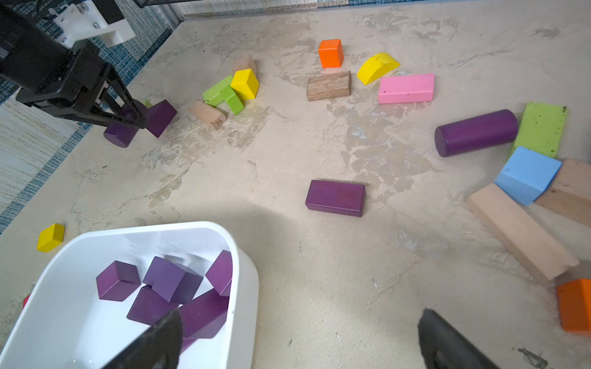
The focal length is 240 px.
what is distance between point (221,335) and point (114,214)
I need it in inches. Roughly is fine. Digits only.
10
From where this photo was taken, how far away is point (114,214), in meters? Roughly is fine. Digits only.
0.38
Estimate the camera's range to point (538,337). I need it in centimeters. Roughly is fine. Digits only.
17
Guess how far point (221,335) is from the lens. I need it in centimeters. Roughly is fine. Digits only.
24
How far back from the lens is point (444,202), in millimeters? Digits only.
228
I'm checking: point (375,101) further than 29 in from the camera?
No.
